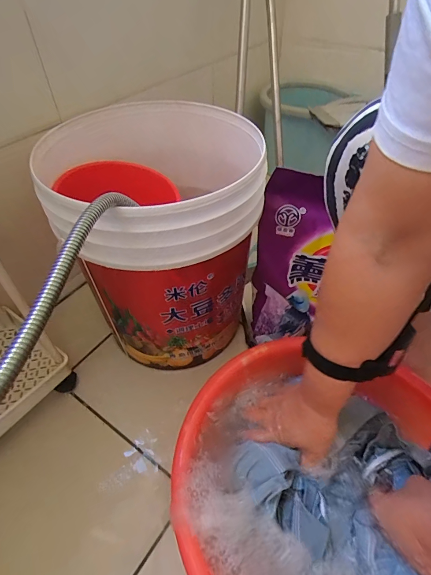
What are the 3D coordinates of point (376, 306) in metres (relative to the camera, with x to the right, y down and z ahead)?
(0.145, 0.017, 0.302)

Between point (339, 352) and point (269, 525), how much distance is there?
0.21 meters

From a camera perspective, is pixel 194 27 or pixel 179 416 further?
pixel 194 27

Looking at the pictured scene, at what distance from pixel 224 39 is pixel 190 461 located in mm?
971

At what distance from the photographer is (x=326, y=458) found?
1.386ft

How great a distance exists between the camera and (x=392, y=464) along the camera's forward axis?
0.42 meters

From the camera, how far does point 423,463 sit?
41.1 cm

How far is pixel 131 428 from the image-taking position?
55.6 centimetres

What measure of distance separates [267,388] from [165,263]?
0.26m

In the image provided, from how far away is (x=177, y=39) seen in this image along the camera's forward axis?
708mm

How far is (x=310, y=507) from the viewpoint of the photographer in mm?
382

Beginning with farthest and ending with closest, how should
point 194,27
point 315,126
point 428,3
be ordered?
1. point 315,126
2. point 194,27
3. point 428,3

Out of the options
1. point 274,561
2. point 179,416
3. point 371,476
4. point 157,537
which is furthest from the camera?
point 179,416

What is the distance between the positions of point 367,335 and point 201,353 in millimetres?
334

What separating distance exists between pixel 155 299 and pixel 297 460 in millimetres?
281

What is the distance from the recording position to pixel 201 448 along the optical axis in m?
0.42

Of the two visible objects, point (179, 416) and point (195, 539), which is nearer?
point (195, 539)

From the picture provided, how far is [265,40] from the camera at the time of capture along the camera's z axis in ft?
2.44

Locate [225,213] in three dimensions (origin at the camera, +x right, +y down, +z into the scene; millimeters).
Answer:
(12, -85, 382)

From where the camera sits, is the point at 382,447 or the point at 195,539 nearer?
the point at 195,539

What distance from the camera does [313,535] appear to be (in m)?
0.36

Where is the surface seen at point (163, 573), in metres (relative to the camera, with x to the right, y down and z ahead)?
(-0.067, 0.368, 0.431)
